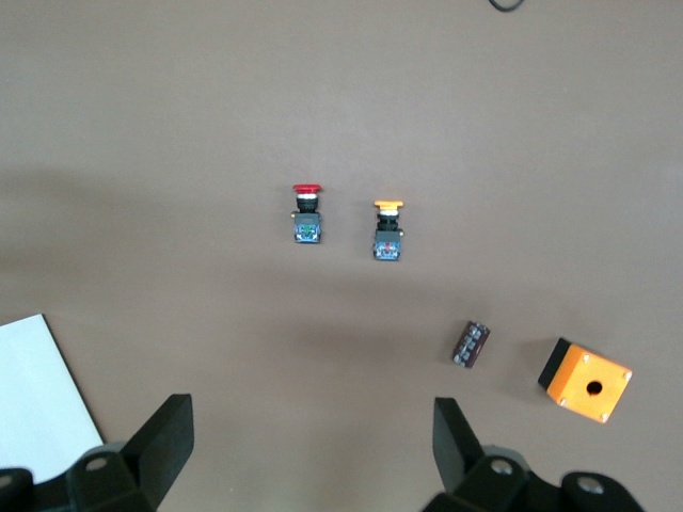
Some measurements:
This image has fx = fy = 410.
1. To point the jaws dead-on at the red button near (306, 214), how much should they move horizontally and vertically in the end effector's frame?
Left 0.035 m; up 0.071 m.
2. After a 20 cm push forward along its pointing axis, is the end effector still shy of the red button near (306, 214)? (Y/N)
Y.
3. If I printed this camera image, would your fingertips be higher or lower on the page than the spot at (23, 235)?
Lower.
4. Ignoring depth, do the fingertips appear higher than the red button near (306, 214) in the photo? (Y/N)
N.
